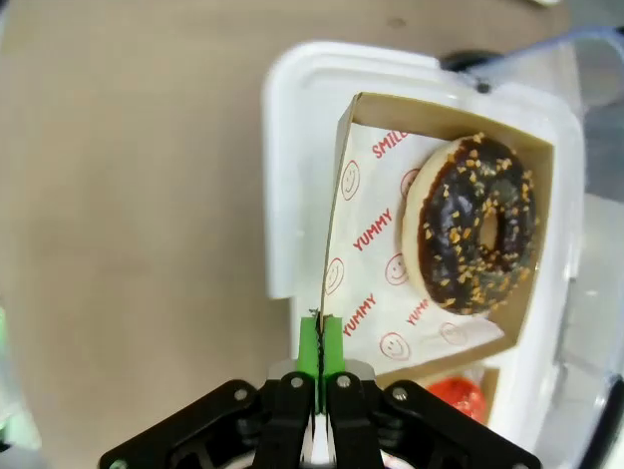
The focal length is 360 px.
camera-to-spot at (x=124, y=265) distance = 248 millimeters
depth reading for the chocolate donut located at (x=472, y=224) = 158 millimeters
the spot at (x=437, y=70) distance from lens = 243 millimeters
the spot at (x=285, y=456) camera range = 72 millimeters
